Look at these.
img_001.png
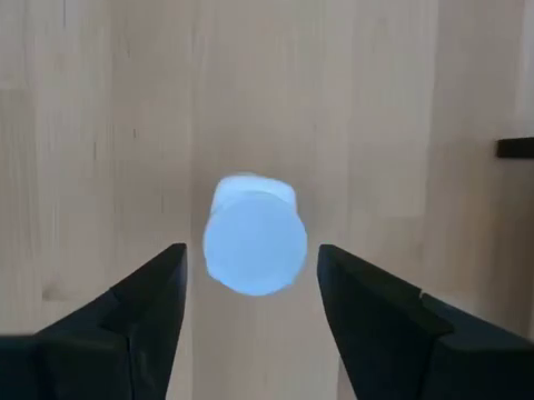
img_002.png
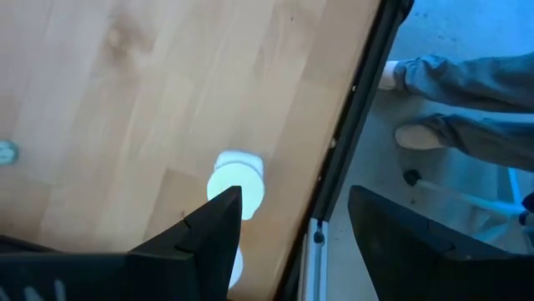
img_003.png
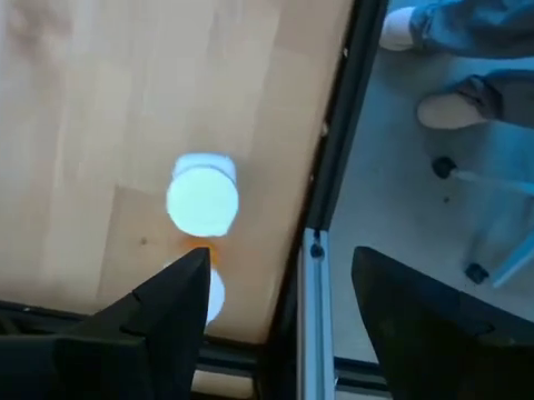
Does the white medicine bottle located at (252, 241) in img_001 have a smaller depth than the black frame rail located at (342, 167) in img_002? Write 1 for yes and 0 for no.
1
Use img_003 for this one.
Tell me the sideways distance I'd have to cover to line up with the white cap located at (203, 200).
0.034 meters to the left
